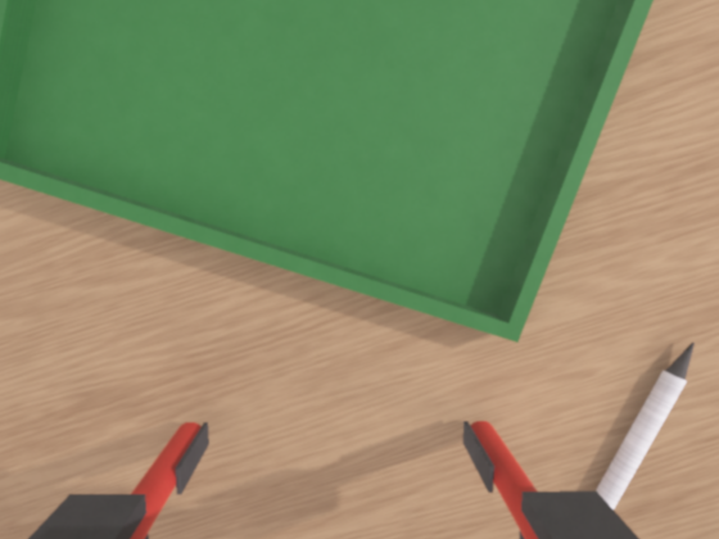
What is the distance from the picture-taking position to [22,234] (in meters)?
0.14

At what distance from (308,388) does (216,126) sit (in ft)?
0.33

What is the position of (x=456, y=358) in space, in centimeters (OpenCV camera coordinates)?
(3.6, 3.4, 15.8)

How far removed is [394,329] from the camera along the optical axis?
0.15 meters

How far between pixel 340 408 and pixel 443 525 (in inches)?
2.57

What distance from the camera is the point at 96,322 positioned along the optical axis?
15.0 cm

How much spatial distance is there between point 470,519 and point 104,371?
15.5 cm

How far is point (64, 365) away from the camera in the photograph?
5.97 inches

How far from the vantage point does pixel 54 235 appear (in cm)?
14.4

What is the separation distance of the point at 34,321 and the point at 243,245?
8.9 cm

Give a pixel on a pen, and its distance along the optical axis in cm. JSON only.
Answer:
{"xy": [645, 429], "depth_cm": 15.8}

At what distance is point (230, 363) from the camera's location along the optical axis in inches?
6.07

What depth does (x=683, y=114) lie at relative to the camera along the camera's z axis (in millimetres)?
147

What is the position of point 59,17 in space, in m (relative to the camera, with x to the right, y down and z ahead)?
(-0.099, -0.083, 0.130)

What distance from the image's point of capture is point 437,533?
0.555ft
